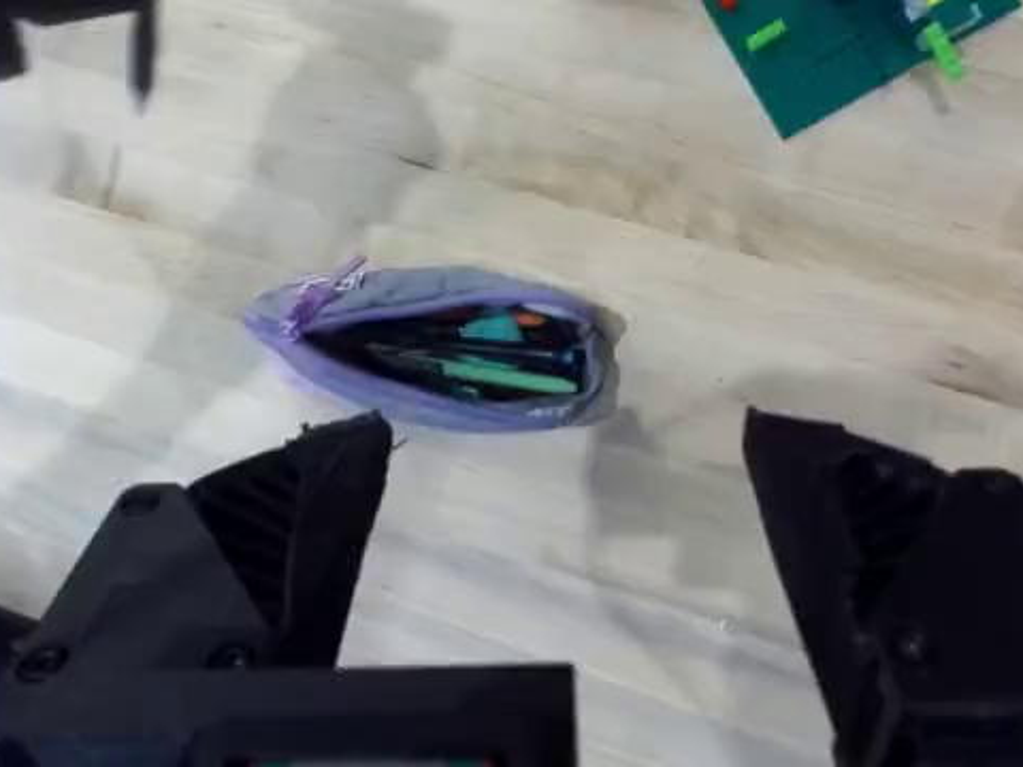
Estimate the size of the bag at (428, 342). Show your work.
Physical size ≈ 21.0 cm
Edges: (248, 312), (603, 371)
Apparent size = √((603 − 248)² + (371 − 312)²) = 360 px
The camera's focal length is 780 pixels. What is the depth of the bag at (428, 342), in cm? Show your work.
Depth = focal length × physical size / apparent size = 780 × 21.0 / 360 = 45.5 cm
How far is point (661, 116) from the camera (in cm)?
49.8
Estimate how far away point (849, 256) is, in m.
0.480
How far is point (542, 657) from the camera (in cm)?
49.8
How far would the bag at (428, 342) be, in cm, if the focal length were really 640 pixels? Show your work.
Depth = focal length × physical size / apparent size = 640 × 21.0 / 360 = 37.3 cm
